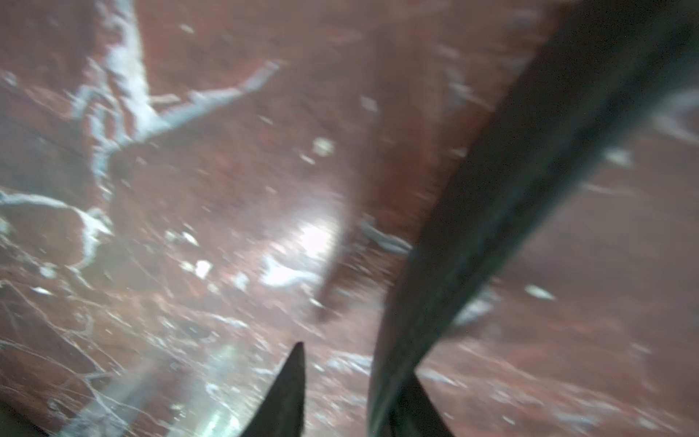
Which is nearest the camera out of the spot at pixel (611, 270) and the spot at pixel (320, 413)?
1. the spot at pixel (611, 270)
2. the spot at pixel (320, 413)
1.
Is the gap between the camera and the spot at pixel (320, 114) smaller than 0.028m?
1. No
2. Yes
1.
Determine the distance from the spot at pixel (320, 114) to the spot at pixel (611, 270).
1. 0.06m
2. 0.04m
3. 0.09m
3.
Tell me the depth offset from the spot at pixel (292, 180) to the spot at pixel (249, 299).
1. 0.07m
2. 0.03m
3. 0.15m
2.
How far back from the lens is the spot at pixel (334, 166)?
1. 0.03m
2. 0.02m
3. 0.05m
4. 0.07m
4.
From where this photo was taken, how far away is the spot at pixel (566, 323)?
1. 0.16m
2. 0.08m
2.
